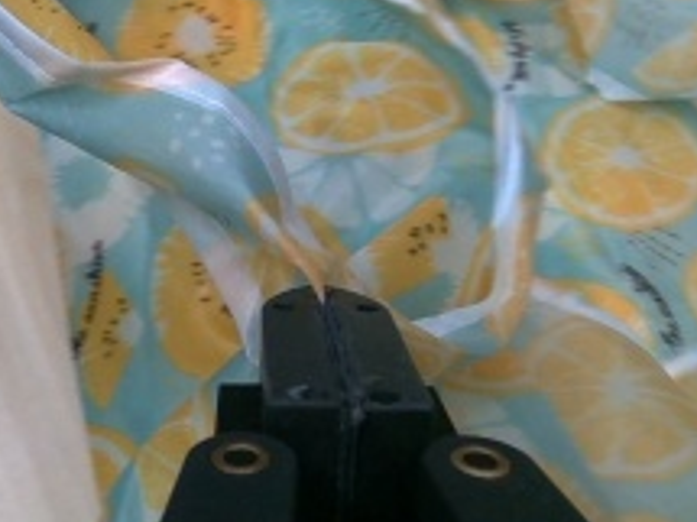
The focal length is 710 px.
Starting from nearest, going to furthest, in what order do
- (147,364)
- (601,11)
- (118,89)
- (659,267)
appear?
(118,89) → (147,364) → (659,267) → (601,11)

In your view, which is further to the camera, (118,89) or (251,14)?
(251,14)

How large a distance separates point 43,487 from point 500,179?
0.17 metres

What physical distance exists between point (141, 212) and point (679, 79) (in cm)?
17.8

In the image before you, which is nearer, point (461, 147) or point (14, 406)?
point (14, 406)

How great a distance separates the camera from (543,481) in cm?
6.9

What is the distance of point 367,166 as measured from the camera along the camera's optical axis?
0.23 m

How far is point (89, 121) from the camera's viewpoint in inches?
4.47

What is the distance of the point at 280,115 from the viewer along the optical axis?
0.24 meters

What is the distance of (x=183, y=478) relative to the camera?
65 millimetres

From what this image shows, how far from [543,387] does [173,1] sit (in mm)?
190

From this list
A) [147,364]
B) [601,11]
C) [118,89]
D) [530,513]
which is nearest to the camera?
[530,513]

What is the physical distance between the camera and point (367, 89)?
0.821 feet

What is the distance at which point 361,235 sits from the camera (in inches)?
8.59

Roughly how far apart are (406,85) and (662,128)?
8.3 centimetres

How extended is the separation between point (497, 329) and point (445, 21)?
123mm

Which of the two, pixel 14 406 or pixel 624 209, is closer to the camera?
pixel 14 406

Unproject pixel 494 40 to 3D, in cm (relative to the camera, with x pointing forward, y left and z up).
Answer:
(26.7, -5.1, 7.9)

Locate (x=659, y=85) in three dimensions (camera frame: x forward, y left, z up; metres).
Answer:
(0.249, -0.100, 0.057)

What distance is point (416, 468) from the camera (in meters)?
0.07

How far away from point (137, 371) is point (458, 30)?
16.6 cm

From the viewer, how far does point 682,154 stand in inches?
9.51

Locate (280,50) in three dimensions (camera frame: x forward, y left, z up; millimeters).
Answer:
(257, 25, 76)
